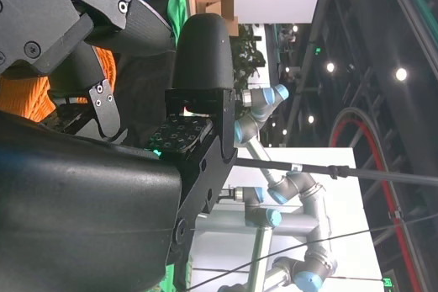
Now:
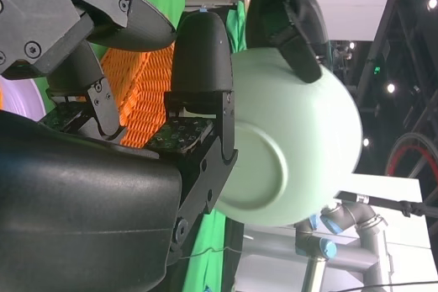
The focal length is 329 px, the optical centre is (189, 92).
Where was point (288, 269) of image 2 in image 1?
[239, 241]
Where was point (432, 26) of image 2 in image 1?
[363, 8]
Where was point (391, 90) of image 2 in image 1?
[331, 69]
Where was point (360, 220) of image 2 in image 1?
[302, 189]
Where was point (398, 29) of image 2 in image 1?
[335, 12]
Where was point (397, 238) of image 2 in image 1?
[334, 202]
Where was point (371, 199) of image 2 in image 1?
[304, 166]
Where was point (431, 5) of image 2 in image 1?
out of view
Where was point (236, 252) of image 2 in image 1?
[189, 229]
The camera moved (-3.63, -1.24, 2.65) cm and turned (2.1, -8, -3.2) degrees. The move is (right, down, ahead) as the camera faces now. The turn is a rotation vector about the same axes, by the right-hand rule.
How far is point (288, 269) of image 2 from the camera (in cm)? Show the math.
In image 1: (239, 241)
Lens distortion: small
With the camera's turn undone = (239, 241) rotated by (-2.1, 8, 3.2) degrees = (279, 265)
Disparity in x = 279 - 288 = -9 px, too small to triangulate
Depth by eye ≈ 179.3 cm
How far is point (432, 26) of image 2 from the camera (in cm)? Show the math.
In image 1: (363, 8)
Lens distortion: small
With the camera's turn undone = (363, 8) rotated by (-2.1, 8, 3.2) degrees = (430, 26)
Disparity in x = 430 - 432 = -2 px, too small to triangulate
Depth by eye ≈ 450.5 cm
